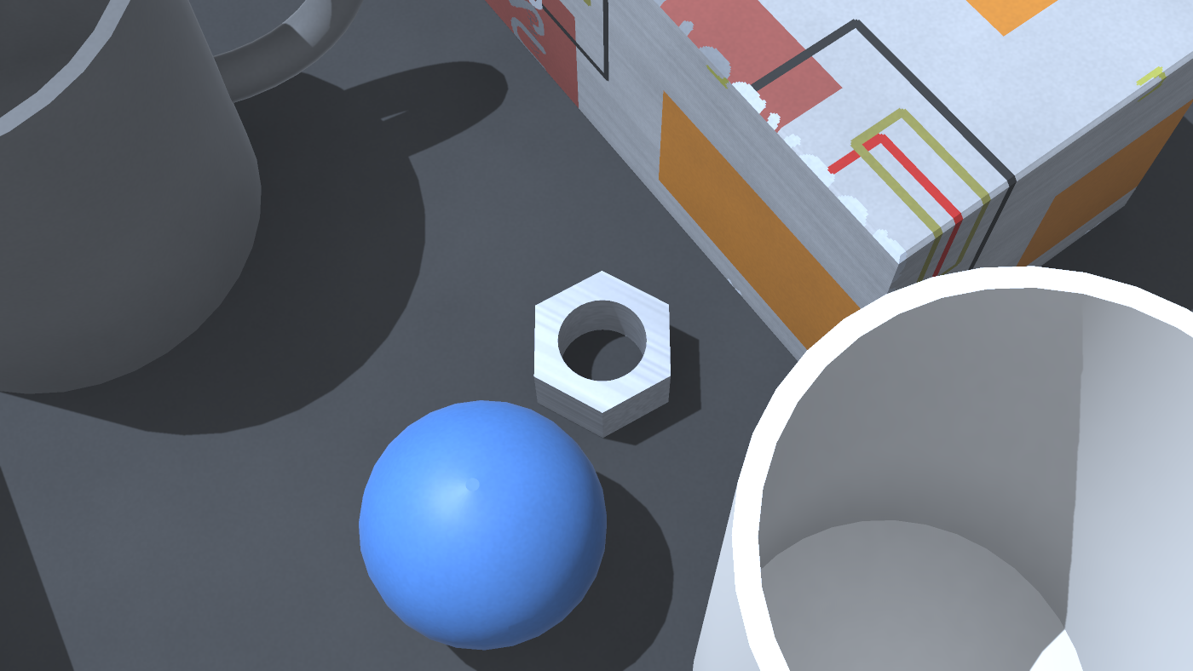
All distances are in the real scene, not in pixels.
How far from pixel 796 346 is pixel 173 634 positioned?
129 mm

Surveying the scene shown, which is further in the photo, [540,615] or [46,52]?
[46,52]

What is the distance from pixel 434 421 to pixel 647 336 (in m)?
0.050

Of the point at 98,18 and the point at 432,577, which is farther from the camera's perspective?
the point at 98,18

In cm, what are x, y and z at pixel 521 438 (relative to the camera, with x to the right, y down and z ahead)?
(-1.2, 1.7, 23.4)

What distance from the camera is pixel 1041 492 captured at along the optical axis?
9.06 inches

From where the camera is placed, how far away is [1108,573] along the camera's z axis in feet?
0.754

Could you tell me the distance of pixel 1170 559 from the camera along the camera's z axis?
208 millimetres

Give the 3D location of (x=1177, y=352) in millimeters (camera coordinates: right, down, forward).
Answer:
(72, 2, 177)

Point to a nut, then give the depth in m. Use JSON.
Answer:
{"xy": [597, 313], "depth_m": 0.279}

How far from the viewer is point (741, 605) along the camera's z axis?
160 millimetres

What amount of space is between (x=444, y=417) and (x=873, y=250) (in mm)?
76

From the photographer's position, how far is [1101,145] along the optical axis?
0.242 metres

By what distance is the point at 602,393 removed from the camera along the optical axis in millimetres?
265

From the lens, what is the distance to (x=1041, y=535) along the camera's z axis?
0.794ft

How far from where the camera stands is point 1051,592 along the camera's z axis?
0.831ft

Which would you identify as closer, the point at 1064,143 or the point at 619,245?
the point at 1064,143

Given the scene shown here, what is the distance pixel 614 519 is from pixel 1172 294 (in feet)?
0.402
